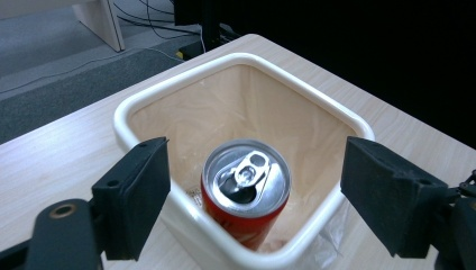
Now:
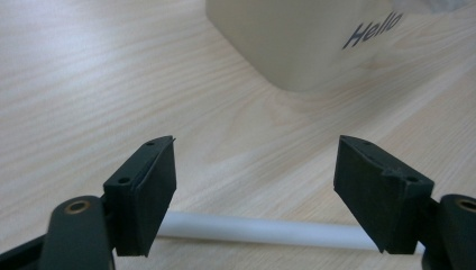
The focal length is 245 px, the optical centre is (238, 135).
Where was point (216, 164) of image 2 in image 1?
out of view
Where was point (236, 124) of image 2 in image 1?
out of view
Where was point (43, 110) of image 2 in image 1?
out of view
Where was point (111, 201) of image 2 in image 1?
on the gripper
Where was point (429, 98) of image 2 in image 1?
[351, 252]
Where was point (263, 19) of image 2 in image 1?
[202, 258]
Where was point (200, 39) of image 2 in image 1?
[156, 249]
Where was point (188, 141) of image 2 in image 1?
out of view
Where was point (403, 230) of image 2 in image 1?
on the gripper
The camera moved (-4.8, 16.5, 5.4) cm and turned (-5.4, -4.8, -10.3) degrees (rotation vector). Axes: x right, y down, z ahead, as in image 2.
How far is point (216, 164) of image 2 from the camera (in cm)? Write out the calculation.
Match in image 1: out of view, so can't triangulate
Depth by eye ≈ 15.4 cm
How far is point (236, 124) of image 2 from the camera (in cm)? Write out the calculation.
Match in image 1: out of view, so can't triangulate
Depth by eye ≈ 17.3 cm
